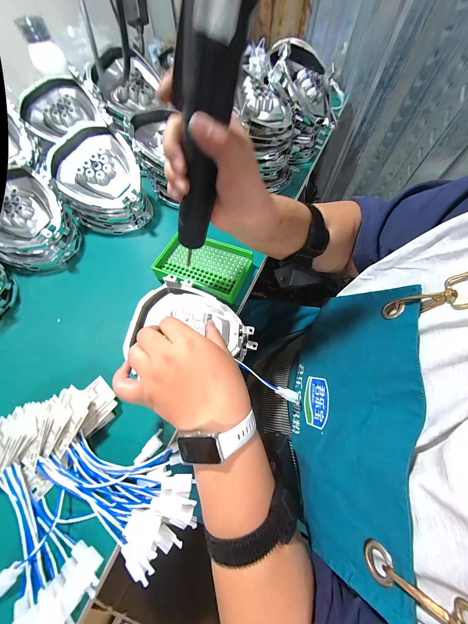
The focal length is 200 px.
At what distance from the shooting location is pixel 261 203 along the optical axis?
0.199 meters

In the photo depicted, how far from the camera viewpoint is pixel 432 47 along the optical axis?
1.876 feet

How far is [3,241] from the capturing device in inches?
12.42

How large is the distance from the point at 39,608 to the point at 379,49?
1247 mm

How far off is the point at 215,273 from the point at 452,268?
0.264 meters

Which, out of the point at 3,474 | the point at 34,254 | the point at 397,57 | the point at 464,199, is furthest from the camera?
the point at 397,57

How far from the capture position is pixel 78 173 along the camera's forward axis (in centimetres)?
33.4

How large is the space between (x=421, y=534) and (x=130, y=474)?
0.246m

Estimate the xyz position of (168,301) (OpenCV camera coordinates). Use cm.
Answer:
(-9.4, -1.5, 29.5)

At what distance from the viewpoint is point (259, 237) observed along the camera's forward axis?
0.244m

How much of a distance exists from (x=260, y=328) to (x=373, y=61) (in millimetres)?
869

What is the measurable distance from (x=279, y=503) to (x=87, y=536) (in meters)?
0.193

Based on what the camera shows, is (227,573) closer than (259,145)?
Yes

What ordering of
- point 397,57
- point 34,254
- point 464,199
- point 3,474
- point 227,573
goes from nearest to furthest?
point 227,573, point 464,199, point 3,474, point 34,254, point 397,57

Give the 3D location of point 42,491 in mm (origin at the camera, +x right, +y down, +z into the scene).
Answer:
(-205, 193, 220)

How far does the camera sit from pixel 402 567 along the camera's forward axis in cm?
13.6

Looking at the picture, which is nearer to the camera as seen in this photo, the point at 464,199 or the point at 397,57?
the point at 464,199

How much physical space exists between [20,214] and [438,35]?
108.5cm

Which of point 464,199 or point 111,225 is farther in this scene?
point 111,225

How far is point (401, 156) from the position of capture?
788mm

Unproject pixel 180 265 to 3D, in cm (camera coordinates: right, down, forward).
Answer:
(-8.7, -7.7, 33.4)

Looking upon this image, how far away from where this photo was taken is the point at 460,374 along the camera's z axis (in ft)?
0.502

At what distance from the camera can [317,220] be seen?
267 millimetres
